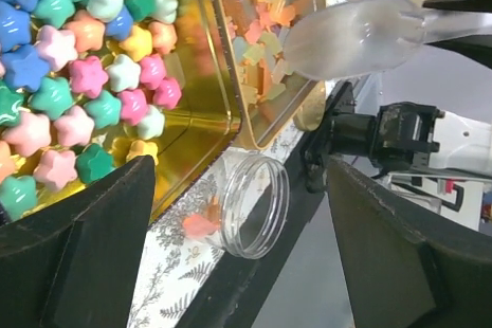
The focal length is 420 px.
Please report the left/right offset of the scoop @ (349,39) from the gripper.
right by 8.1 centimeters
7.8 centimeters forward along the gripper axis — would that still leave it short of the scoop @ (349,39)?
yes
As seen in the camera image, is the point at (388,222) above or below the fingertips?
below
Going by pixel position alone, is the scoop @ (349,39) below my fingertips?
no
